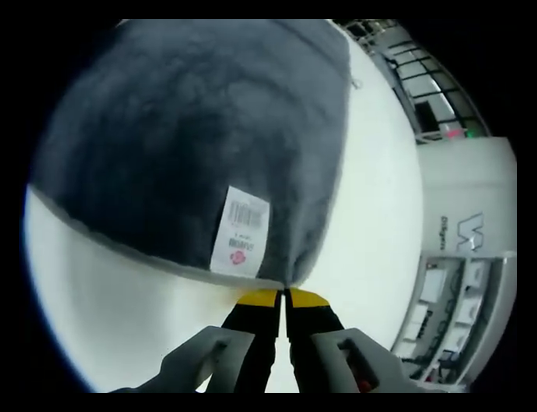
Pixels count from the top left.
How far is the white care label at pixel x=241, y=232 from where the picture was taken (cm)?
~10.2 cm
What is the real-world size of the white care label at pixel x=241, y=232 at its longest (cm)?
~5.4 cm
